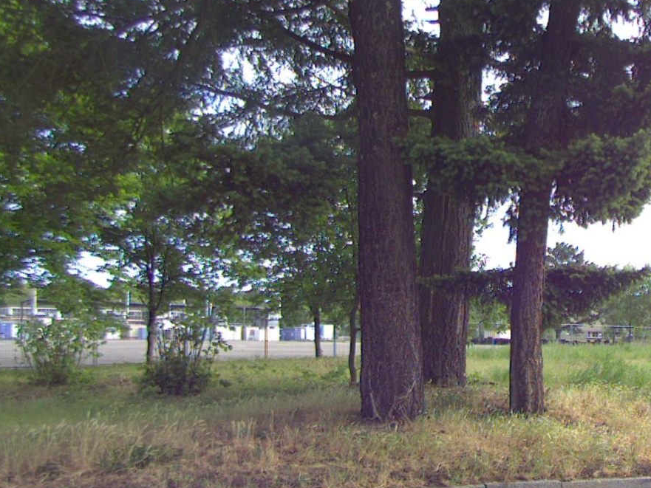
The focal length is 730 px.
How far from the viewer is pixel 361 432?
321 inches

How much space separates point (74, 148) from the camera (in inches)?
453

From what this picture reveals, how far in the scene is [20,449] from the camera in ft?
25.2

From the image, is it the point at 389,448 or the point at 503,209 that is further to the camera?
the point at 503,209

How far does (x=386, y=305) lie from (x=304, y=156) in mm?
1972

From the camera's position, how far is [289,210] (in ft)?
26.6

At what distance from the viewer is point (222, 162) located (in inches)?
304

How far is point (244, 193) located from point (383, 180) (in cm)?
157

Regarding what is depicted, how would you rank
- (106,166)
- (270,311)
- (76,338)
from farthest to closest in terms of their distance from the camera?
(270,311), (76,338), (106,166)

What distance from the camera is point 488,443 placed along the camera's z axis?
7.82 meters

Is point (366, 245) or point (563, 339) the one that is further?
point (563, 339)

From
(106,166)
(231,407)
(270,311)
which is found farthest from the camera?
(270,311)

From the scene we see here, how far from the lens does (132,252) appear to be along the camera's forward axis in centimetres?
2834

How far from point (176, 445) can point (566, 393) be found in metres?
6.17

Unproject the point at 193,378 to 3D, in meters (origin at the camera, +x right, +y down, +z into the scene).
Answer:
(-2.54, 2.56, 14.76)

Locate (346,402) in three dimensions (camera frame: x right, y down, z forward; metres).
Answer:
(0.27, 2.00, 9.53)

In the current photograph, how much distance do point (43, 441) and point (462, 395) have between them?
5371 mm

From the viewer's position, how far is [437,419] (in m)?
8.72

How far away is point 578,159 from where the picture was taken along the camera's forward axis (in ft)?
25.7

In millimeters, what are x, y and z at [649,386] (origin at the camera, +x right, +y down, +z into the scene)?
(6035, 2516, 12666)

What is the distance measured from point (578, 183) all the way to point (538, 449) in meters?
2.88

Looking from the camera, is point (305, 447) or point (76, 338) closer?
point (305, 447)

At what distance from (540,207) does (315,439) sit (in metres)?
3.61
